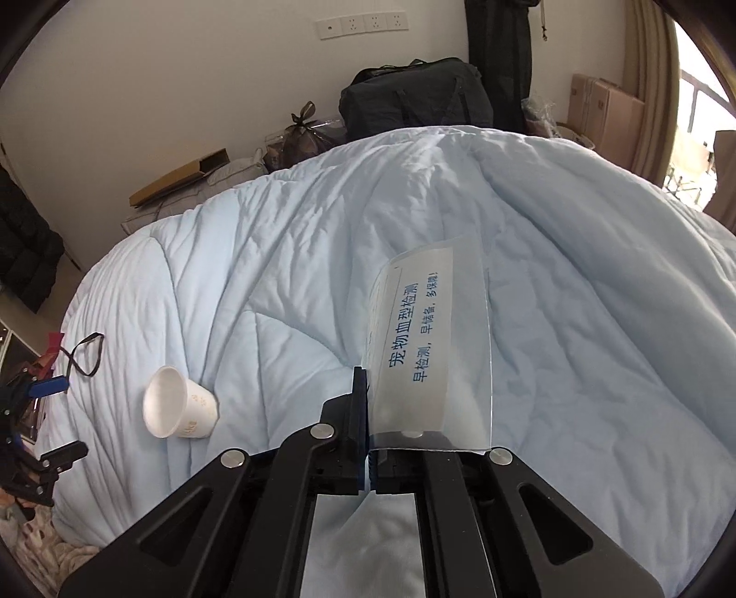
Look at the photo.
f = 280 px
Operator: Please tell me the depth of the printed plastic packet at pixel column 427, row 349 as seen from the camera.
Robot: 0.091 m.
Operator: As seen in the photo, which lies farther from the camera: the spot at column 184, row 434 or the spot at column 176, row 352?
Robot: The spot at column 176, row 352.
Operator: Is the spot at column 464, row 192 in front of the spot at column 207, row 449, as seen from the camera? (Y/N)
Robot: N.
